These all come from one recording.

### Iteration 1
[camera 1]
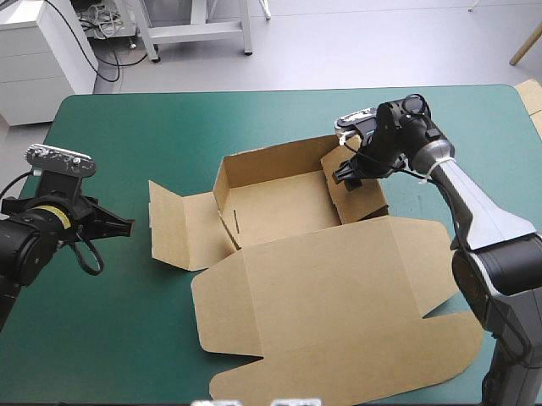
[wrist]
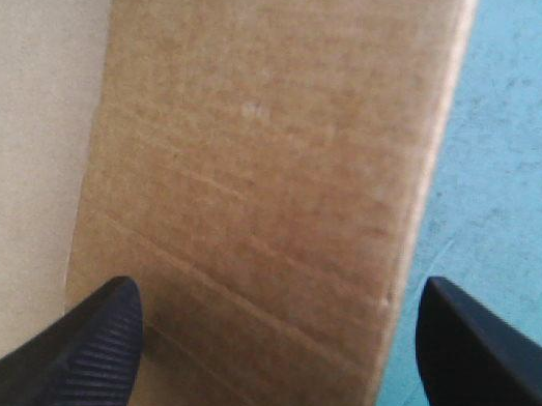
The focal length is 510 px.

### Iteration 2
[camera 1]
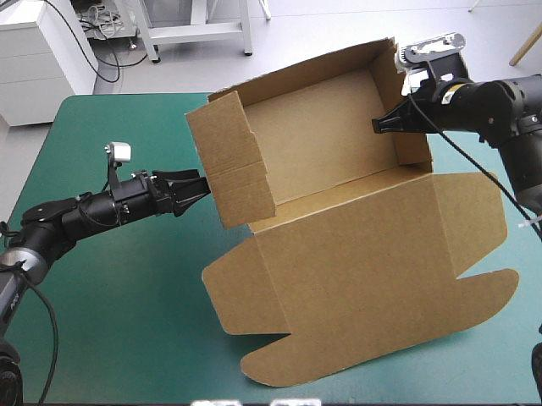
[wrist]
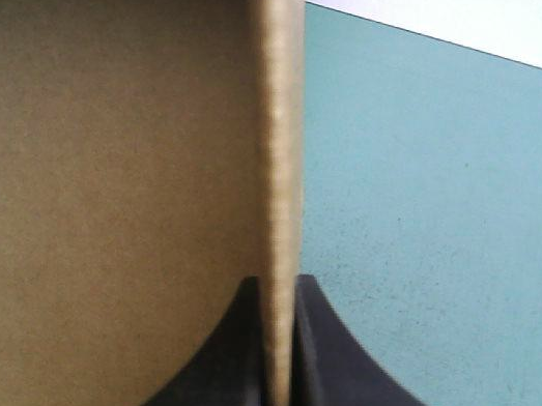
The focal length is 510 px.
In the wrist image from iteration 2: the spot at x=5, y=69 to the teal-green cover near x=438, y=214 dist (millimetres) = 379
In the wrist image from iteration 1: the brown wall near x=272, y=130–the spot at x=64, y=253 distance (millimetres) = 124
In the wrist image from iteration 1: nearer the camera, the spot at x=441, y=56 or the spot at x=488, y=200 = spot at x=441, y=56
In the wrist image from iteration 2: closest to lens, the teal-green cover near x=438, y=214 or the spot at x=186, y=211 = spot at x=186, y=211
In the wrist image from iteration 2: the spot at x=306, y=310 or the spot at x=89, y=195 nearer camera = spot at x=306, y=310
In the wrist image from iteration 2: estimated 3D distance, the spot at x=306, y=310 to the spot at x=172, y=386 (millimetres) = 33
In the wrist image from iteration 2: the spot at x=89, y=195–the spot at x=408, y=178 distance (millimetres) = 354
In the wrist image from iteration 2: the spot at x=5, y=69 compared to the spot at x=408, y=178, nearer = spot at x=5, y=69
